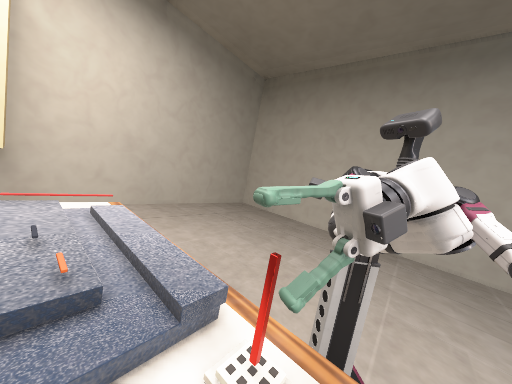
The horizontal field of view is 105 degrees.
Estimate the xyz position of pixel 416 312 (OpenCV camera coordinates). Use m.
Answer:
(1.754, 1.317, 2.137)

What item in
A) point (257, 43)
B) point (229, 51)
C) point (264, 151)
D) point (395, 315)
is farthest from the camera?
point (264, 151)

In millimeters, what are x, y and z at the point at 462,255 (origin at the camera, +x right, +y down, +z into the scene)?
(3697, 1137, 3500)

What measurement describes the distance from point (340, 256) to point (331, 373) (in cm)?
41.7

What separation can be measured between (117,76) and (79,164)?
5.694 ft

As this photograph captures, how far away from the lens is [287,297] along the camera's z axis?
0.662ft

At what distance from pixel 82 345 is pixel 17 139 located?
419.5 centimetres

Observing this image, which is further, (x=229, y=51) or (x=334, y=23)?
(x=229, y=51)

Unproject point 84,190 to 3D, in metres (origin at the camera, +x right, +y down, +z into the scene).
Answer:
(-3.131, -0.027, 3.569)

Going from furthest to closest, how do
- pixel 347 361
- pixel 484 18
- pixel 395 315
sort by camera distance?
pixel 484 18, pixel 395 315, pixel 347 361

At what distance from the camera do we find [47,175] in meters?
3.18

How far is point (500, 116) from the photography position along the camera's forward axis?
10.736 feet

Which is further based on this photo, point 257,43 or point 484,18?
point 257,43

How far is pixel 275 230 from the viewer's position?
4243 millimetres

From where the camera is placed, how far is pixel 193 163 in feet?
16.84

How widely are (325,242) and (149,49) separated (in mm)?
5250

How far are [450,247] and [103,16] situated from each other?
511.4 cm

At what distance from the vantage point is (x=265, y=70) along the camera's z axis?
5.91m

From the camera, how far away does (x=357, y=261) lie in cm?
91.1

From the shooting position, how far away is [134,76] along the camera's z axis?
12.394 feet

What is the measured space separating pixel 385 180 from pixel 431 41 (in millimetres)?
5521

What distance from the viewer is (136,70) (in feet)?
12.41

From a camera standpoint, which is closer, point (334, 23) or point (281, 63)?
point (334, 23)
